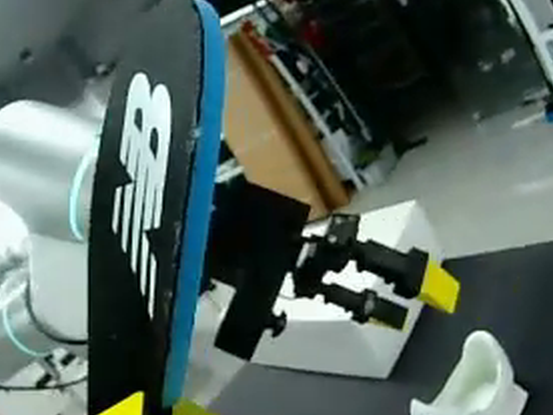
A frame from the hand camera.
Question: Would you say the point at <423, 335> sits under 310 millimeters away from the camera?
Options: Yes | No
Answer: No

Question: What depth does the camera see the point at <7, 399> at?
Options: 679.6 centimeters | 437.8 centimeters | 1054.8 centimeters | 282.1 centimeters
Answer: 282.1 centimeters

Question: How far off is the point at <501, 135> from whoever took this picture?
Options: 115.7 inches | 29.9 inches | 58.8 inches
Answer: 115.7 inches

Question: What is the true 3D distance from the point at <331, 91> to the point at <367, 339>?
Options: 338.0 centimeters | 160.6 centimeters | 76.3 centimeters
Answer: 338.0 centimeters

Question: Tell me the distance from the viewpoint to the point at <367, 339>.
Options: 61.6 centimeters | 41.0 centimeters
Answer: 61.6 centimeters

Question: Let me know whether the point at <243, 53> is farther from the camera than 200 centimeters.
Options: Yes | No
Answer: Yes

